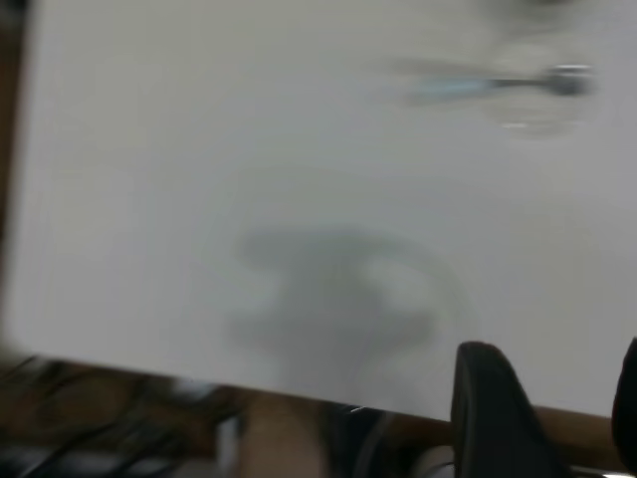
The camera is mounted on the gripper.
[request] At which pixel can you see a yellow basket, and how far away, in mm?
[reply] Not in the image
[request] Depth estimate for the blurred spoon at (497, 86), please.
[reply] Around 520 millimeters
